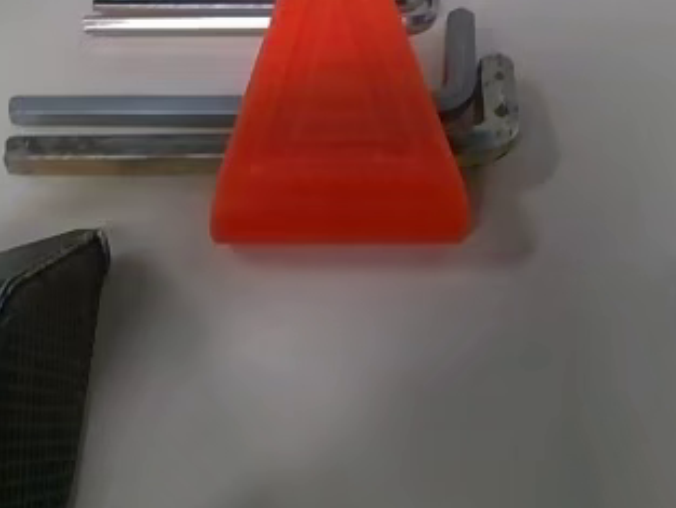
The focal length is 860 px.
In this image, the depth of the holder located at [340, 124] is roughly 3.8 in.
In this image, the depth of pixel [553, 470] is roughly 3.4 in.
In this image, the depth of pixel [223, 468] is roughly 3.4 in.
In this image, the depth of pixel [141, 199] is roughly 4.1 in.
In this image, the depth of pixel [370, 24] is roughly 4.2 in.
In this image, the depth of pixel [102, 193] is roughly 4.1 in.
